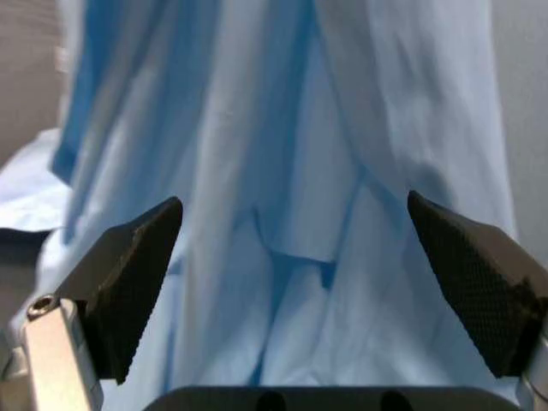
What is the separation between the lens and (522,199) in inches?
16.08

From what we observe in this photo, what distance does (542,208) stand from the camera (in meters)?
0.398

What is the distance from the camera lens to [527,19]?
1.211 ft

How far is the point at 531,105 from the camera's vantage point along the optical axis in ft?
1.255

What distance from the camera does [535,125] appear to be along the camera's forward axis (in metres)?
0.384

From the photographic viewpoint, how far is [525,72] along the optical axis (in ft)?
1.245

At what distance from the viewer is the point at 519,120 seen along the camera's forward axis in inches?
15.47
